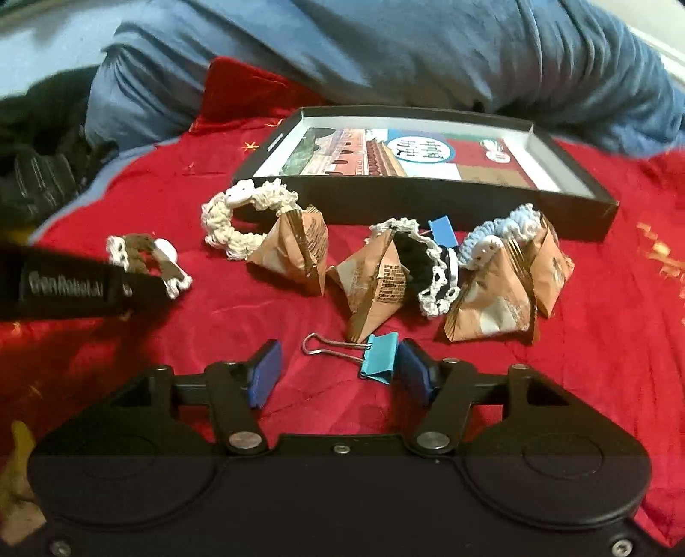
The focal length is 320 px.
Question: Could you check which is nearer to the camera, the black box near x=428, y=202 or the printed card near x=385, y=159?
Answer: the black box

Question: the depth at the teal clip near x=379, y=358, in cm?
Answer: 14.8 centimeters

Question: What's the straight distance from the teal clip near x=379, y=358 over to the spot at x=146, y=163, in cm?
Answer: 38.7 centimeters

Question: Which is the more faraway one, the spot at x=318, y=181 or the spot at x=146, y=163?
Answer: the spot at x=146, y=163

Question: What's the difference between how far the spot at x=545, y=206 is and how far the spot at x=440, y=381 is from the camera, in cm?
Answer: 10.8 centimeters

